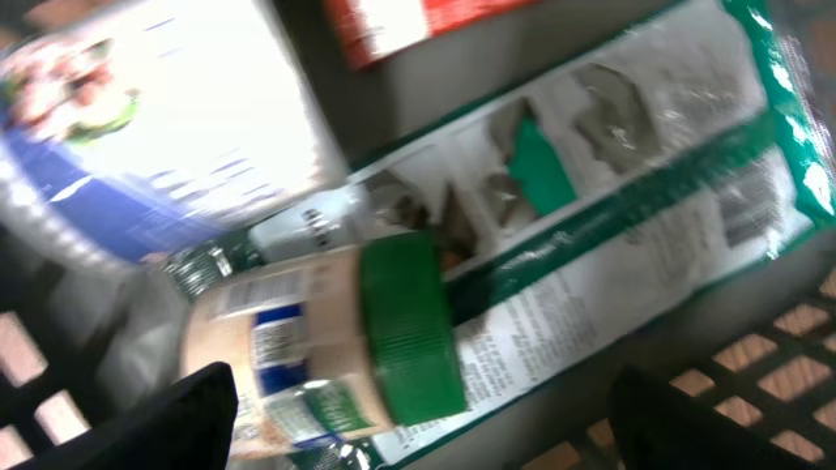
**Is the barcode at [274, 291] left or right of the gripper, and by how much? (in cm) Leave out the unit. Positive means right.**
-4.5

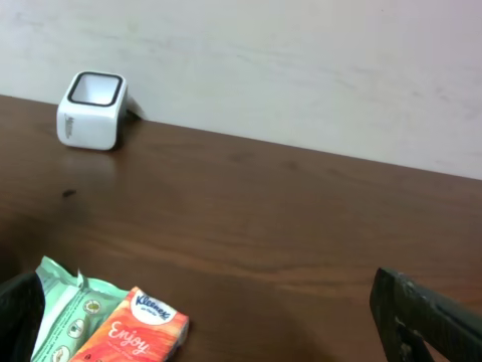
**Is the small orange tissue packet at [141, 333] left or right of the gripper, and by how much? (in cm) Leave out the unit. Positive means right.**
-4.2

